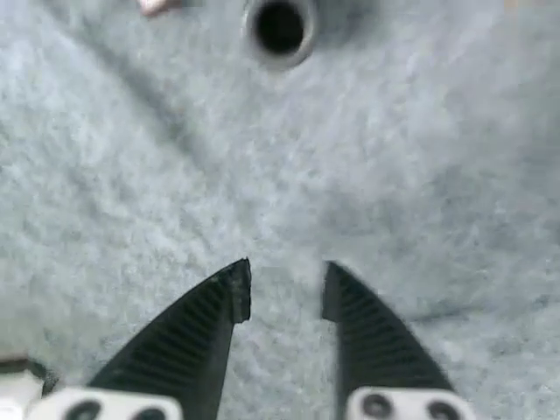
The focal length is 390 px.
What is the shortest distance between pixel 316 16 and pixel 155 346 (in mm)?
102

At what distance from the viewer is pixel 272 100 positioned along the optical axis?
132mm

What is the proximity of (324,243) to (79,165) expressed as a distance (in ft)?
0.313

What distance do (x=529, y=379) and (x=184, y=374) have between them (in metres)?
0.175

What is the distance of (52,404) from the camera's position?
0.073m

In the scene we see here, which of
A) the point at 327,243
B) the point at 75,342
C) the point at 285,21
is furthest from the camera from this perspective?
the point at 75,342

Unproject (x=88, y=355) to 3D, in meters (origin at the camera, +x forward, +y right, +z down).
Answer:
(0.184, -0.093, 0.067)

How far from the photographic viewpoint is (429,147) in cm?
13.8

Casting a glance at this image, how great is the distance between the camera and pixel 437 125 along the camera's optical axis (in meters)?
0.135

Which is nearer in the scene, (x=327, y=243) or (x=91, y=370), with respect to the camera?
(x=327, y=243)

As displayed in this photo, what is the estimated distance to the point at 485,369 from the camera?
0.183m

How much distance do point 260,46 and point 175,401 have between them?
9.5cm

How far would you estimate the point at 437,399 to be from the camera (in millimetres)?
77

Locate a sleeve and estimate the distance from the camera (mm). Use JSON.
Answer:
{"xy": [280, 26], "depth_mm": 117}

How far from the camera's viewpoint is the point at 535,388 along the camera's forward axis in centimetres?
18.9

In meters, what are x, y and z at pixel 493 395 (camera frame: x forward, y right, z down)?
(0.191, 0.099, 0.089)

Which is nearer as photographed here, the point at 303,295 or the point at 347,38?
the point at 347,38

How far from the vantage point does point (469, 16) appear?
11.9 cm
